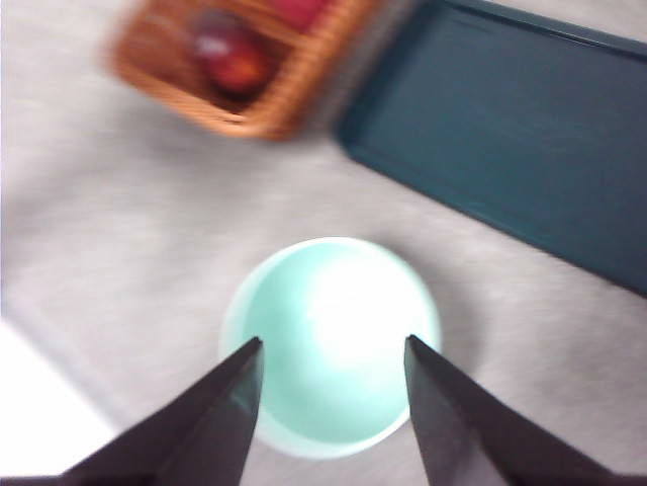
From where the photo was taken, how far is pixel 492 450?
2.81 inches

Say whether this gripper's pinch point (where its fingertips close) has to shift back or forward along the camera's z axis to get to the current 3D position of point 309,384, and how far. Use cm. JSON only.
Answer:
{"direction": "forward", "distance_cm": 17.1}

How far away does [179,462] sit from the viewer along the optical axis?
7.2cm

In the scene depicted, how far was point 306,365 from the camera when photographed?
304 millimetres

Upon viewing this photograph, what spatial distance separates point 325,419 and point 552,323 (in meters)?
0.147

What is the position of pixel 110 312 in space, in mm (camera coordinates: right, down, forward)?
(-178, 57, 370)

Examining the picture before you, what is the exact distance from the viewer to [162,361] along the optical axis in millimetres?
341

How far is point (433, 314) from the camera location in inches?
11.60

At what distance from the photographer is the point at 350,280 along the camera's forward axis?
0.316m

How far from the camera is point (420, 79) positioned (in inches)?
14.03

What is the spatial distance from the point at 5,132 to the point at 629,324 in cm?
59.5

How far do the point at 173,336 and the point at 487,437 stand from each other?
31.0 centimetres

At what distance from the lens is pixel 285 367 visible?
29.4cm

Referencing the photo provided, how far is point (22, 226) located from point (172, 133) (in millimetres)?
171

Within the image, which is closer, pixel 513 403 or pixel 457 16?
pixel 513 403

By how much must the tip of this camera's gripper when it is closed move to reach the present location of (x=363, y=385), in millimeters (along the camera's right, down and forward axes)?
(19, 63, 170)

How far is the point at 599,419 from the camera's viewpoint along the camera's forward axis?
250 millimetres

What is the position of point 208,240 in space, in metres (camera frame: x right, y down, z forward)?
(-0.099, -0.001, 0.367)

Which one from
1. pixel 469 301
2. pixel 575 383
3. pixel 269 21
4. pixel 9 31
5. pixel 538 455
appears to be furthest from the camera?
pixel 9 31

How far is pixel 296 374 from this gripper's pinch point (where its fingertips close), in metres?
0.182

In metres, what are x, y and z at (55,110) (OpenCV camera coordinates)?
(-0.290, -0.137, 0.480)

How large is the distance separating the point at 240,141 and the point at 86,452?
268 mm

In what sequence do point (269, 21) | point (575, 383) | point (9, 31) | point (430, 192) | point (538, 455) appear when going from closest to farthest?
1. point (538, 455)
2. point (575, 383)
3. point (430, 192)
4. point (269, 21)
5. point (9, 31)

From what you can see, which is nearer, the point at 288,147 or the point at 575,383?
the point at 575,383

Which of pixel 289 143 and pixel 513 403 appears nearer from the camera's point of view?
pixel 513 403

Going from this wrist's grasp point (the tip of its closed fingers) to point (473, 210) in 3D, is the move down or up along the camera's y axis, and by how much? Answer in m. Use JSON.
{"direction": "up", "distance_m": 0.051}

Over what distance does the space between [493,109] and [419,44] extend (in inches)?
3.45
